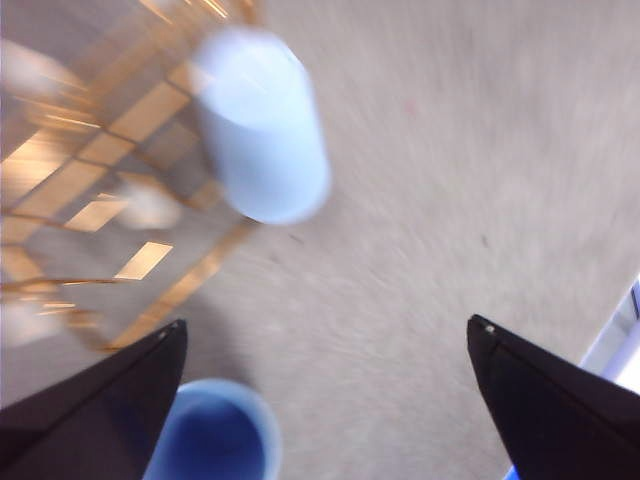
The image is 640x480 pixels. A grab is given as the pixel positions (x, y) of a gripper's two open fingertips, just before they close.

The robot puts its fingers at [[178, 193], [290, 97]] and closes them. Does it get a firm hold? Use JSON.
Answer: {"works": false, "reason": "finger_hits_object"}

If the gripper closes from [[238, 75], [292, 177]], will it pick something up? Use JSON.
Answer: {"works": false, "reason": "finger_hits_object"}

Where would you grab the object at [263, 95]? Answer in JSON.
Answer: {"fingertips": [[210, 161], [321, 92]]}

